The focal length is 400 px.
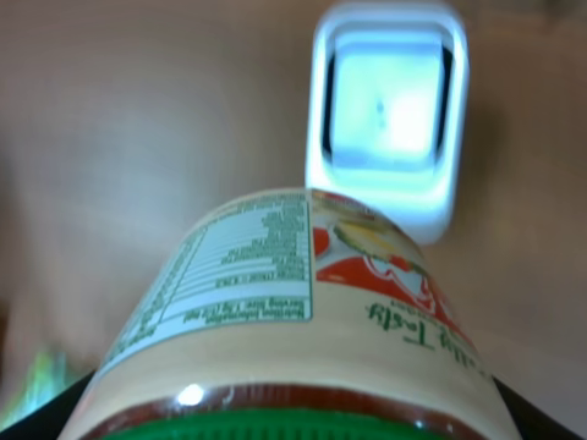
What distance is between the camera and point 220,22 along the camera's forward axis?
35.3cm

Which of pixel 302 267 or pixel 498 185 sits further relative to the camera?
pixel 498 185

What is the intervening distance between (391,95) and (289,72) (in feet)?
0.42

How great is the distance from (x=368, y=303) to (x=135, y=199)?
1.014 ft

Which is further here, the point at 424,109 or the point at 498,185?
the point at 498,185

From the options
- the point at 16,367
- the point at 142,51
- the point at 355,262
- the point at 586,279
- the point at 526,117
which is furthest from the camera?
the point at 142,51

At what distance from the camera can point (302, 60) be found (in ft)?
1.10

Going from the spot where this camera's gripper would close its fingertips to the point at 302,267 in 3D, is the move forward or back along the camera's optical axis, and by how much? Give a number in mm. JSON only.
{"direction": "back", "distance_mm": 27}

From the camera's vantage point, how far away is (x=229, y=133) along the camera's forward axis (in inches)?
13.08

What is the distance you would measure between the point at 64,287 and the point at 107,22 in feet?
0.81

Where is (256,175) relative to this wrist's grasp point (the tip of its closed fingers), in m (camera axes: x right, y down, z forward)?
(-0.030, -0.071, 0.227)

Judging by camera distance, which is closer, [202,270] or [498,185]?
[202,270]

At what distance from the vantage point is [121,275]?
0.32 metres

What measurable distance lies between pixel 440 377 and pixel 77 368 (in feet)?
1.10

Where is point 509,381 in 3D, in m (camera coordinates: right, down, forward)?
(0.147, 0.111, 0.269)

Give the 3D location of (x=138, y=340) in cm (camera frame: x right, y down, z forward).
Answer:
(-2.5, 1.9, 6.3)

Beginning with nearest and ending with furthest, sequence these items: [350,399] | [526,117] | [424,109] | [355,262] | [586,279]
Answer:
[350,399] → [355,262] → [424,109] → [586,279] → [526,117]

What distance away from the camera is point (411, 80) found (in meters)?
0.23

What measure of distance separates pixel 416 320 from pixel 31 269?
0.37 metres

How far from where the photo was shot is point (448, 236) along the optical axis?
0.29m

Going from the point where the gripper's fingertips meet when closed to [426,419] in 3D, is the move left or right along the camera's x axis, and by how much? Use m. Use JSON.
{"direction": "right", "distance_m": 0.018}

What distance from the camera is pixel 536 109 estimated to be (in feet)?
0.98

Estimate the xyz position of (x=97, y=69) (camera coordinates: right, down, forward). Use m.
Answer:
(-0.182, -0.140, 0.364)

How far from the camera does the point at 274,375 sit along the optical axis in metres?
0.05

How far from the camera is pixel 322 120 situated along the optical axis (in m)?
0.24

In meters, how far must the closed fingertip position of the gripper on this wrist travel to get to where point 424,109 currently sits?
0.18

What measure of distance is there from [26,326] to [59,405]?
32.7 cm
